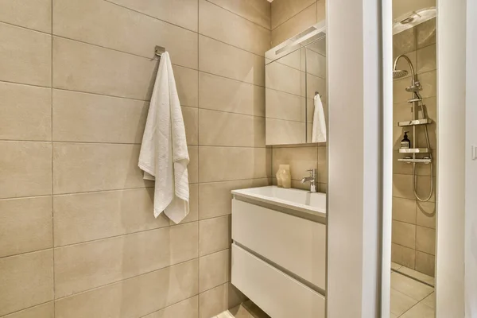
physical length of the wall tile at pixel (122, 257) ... 0.7 meters.
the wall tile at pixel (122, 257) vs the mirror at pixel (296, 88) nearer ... The wall tile.
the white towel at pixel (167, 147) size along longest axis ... 0.8 meters.
